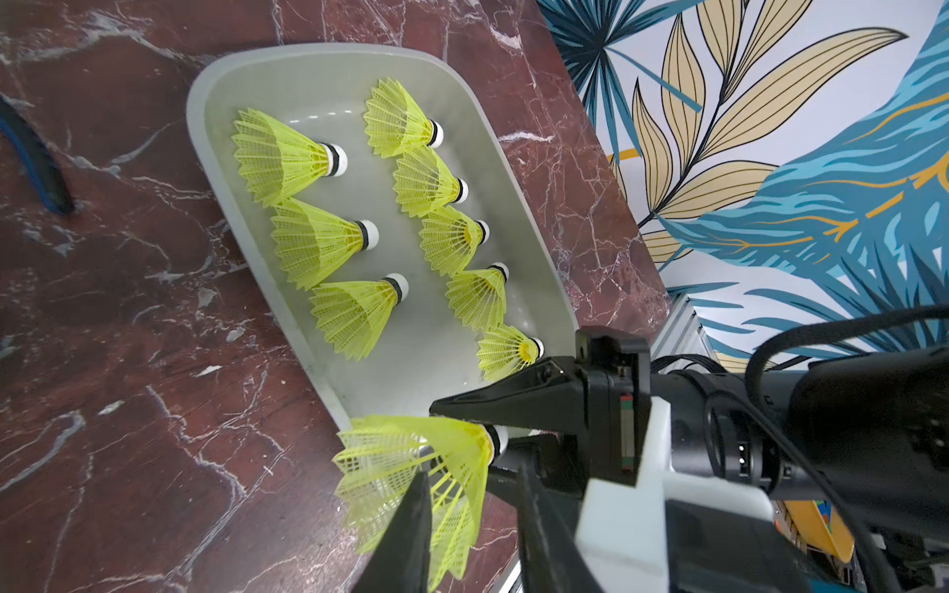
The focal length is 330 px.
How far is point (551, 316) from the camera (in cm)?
38.3
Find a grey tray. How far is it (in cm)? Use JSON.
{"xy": [311, 83], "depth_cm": 27.8}
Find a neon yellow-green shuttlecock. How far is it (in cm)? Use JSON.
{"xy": [400, 128], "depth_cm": 32.4}
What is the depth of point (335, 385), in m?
0.273
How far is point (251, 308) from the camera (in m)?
0.256
